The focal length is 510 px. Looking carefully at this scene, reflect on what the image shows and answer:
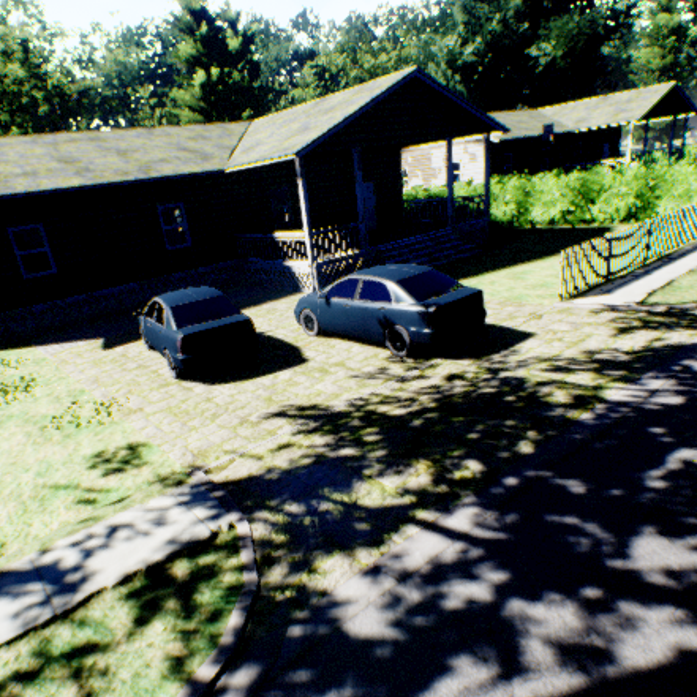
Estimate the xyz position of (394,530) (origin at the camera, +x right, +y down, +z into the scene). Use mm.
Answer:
(487, 2012, 5467)

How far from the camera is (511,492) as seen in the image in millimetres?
5954

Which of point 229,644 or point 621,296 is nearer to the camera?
point 229,644

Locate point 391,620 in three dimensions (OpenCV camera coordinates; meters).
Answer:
(0.37, 2.41, 4.33)

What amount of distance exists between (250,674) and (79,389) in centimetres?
905

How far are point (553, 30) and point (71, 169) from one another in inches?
2028

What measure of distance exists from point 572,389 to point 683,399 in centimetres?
144

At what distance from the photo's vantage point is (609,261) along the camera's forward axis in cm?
1462

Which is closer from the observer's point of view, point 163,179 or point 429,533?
point 429,533

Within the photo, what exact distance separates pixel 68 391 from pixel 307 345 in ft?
18.4

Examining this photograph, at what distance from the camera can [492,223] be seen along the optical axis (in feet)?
93.5

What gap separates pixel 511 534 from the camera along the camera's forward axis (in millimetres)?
5263

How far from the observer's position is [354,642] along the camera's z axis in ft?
13.6

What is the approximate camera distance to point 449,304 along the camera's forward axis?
1014cm

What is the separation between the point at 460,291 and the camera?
10.7 m

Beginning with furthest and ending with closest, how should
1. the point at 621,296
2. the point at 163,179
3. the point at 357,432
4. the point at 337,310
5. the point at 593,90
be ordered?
the point at 593,90 > the point at 163,179 > the point at 621,296 > the point at 337,310 > the point at 357,432

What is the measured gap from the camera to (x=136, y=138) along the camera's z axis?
21065 mm

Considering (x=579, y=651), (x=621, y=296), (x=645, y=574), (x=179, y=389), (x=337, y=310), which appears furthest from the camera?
(x=621, y=296)

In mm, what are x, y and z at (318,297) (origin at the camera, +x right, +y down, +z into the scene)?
(-753, -1140, 11999)

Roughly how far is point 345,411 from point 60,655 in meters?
5.31

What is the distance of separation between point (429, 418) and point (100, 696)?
5520mm

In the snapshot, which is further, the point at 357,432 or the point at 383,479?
the point at 357,432

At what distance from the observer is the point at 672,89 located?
4191cm
